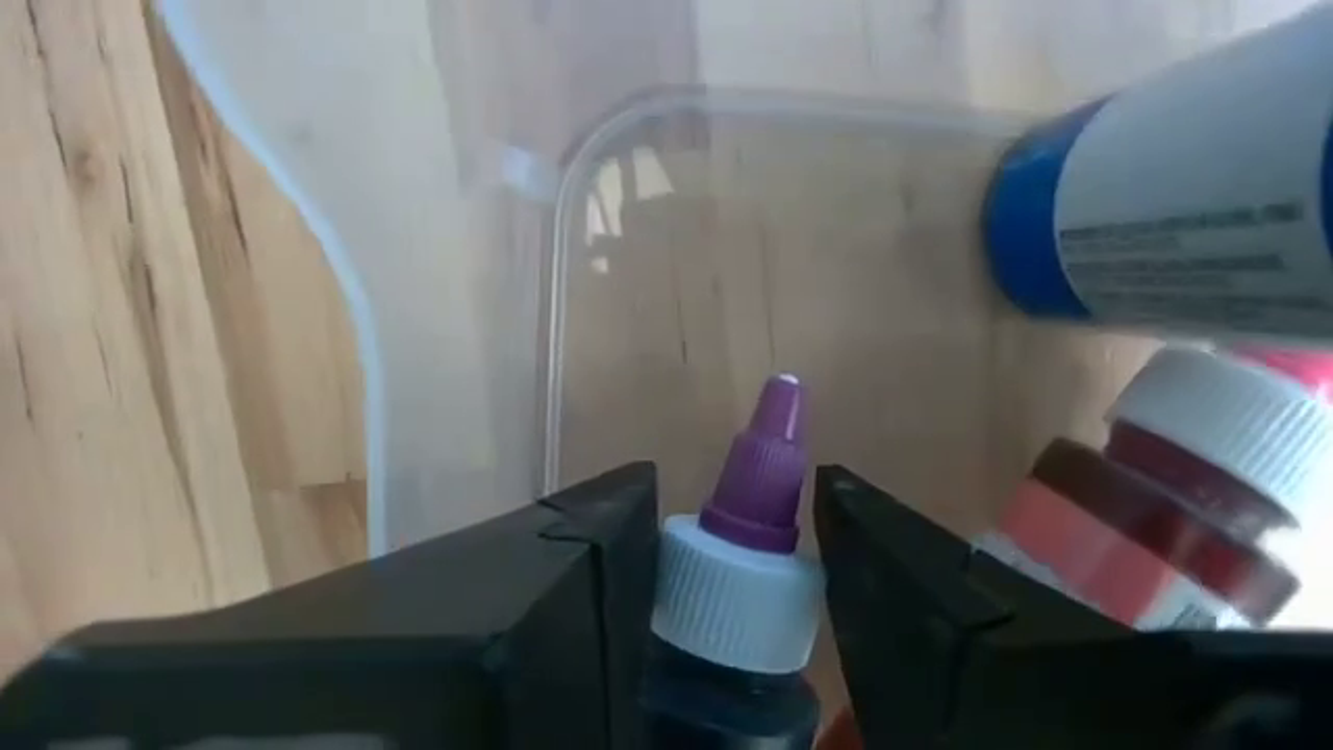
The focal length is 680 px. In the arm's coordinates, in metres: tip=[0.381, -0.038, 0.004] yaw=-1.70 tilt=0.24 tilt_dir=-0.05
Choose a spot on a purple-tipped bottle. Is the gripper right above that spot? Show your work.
Purple-tipped bottle: at (730, 696)
Going straight down, the gripper lands at: (746, 491)
Offset right in the picture ≈ -0.003 m
Offset up in the picture ≈ -0.022 m
Picture right, in the arm's axes = (cos(yaw), sin(yaw)) = (cos(-1.70), sin(-1.70)) = (-0.129, -0.992)
Picture up, in the arm's axes = (-sin(yaw), cos(yaw)) = (0.992, -0.129)
Move = offset right × picture right + offset up × picture up = -0.003 × (-0.129, -0.992) + (-0.022) × (0.992, -0.129) = (-0.021, 0.006) m
Target = tip + move = (0.381, -0.038) + (-0.021, 0.006) = (0.360, -0.032) m
Distance to move = √((-0.021)² + 0.006²) = 0.022 m
Lined up (within 0.02 m)? 0.022 ≥ 0.02, so no
